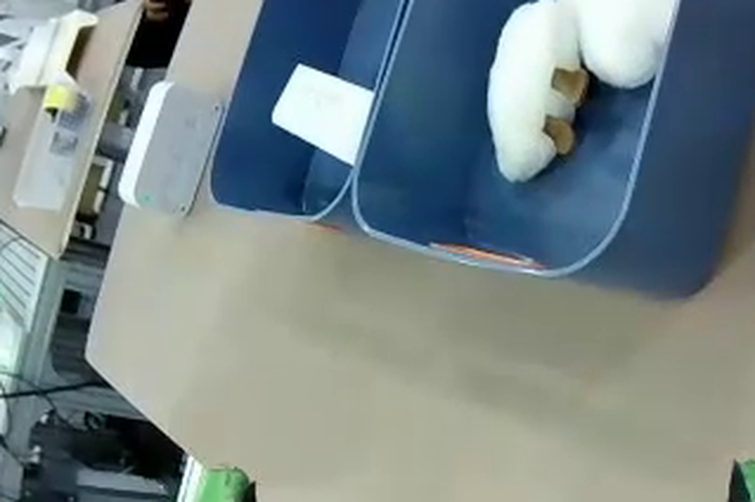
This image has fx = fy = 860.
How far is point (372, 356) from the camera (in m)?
0.597
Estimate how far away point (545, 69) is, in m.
0.446
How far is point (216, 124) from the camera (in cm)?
87.2
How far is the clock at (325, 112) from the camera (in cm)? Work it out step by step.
Actual size: about 4.7 cm
Edge pixels: (310, 143), (342, 80)
Size in pixels = sqrt((342 - 310)^2 + (143 - 80)^2) = 71 px
Distance = focal length * actual size / size in pixels = 860 * 4.7 / 71 = 56.9 cm
